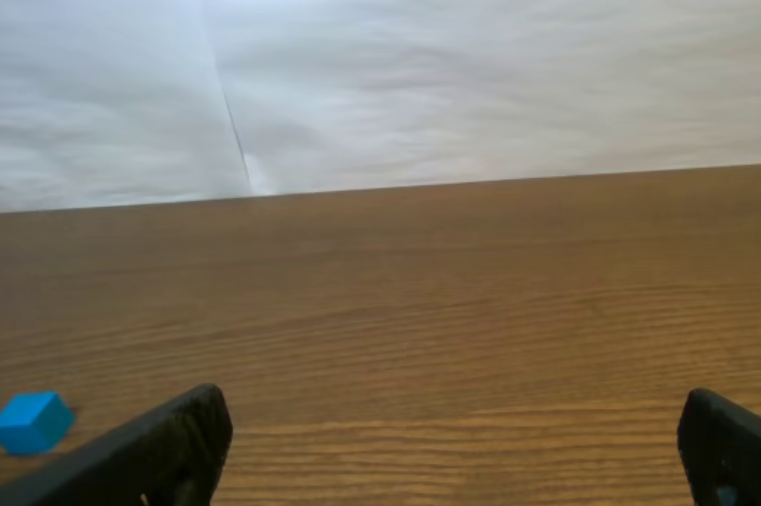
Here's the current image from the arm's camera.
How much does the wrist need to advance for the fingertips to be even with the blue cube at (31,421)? around 13.2 centimetres
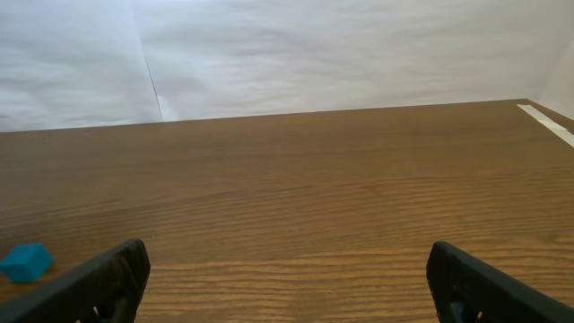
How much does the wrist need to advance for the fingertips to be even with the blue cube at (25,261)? around 13.2 centimetres
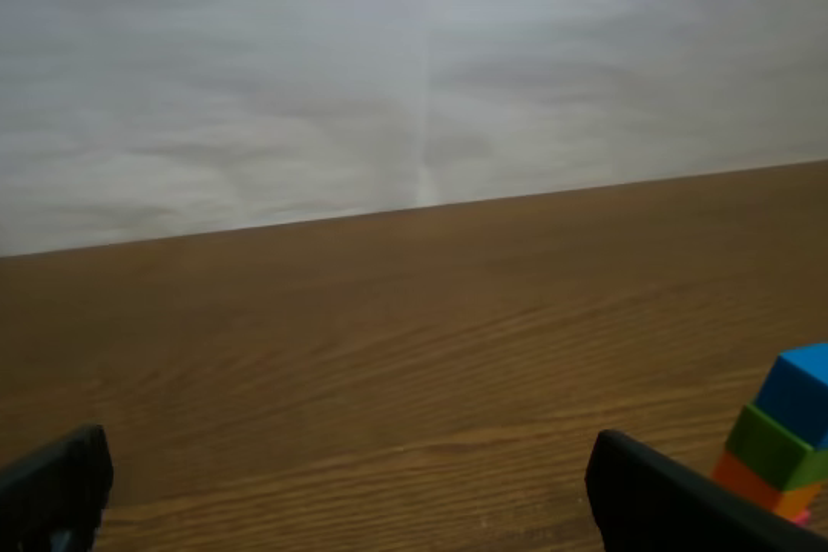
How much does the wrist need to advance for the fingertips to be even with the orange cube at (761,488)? around 9.4 centimetres
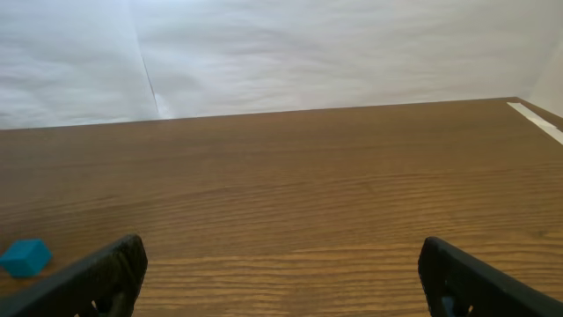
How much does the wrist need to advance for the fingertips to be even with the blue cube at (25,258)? around 13.1 centimetres
